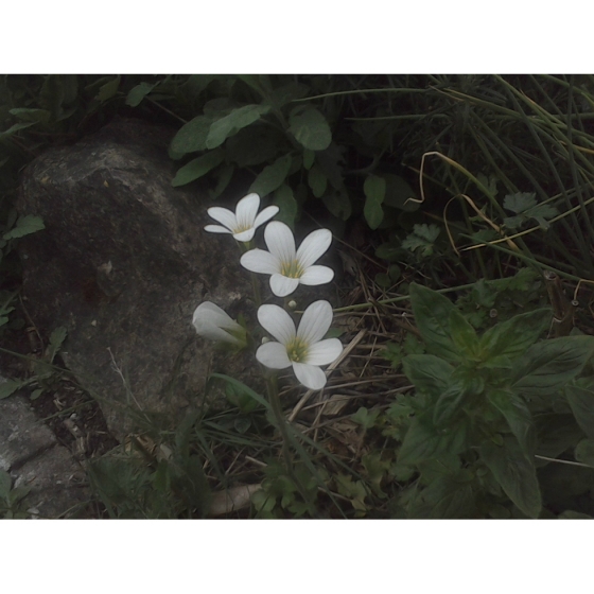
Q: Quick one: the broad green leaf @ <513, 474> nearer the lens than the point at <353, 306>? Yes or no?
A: Yes.
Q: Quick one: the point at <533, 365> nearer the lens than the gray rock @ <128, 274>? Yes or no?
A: Yes.
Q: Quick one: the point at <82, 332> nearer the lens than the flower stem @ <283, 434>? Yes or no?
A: No.
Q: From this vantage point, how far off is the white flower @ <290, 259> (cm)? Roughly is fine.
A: Roughly 26cm.
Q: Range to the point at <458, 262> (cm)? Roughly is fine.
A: Roughly 30cm.
